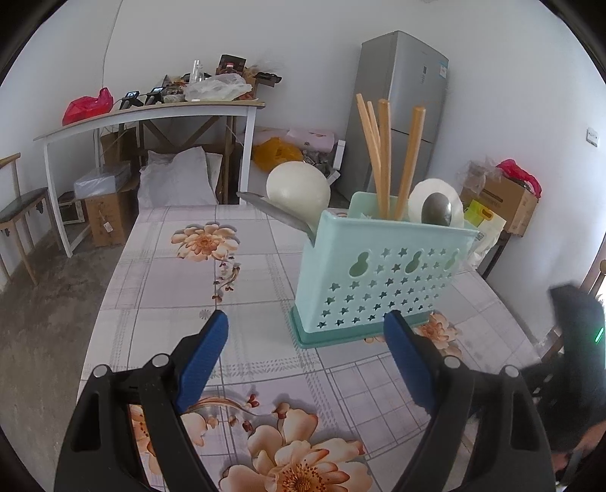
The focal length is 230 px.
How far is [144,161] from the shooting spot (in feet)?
4.915

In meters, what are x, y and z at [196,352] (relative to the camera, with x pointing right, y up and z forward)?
(-0.040, -0.037, 0.076)

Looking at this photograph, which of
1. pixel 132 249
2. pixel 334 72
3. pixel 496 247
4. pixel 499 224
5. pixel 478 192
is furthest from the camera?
pixel 334 72

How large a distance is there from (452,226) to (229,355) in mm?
243

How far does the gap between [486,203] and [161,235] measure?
4.906ft

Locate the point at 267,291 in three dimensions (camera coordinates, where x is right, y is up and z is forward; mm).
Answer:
(-44, -45, 281)

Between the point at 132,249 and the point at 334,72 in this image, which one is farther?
the point at 334,72

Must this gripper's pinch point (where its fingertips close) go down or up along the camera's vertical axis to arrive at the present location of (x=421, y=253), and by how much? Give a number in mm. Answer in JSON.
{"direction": "up", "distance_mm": 36}

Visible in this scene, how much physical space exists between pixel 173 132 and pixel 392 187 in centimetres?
191.4

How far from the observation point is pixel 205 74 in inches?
51.71

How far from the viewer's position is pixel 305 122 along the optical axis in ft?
6.041

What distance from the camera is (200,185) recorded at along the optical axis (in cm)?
128.6

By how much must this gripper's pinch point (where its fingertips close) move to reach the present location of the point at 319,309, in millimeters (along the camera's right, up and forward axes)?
(14, -11, 64)

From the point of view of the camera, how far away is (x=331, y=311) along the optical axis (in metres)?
0.201

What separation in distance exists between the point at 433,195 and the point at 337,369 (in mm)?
190

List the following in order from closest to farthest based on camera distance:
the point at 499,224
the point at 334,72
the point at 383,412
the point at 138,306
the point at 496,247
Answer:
the point at 383,412, the point at 138,306, the point at 499,224, the point at 496,247, the point at 334,72

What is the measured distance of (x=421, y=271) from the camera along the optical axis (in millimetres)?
204

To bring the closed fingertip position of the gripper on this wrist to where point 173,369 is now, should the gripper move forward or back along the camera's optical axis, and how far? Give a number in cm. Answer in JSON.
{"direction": "back", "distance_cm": 6.5}

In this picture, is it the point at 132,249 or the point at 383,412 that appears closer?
the point at 383,412

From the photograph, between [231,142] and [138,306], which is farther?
[231,142]

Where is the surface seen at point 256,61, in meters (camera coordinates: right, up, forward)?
(-0.375, 1.544, 1.347)

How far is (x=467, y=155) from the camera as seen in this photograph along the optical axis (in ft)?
4.397

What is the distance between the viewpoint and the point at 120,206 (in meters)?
0.921

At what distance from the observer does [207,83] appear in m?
0.680

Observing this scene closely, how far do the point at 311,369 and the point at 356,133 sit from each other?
2.007 meters

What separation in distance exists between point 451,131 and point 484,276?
3.907ft

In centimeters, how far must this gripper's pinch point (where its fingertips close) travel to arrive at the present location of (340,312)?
8.6
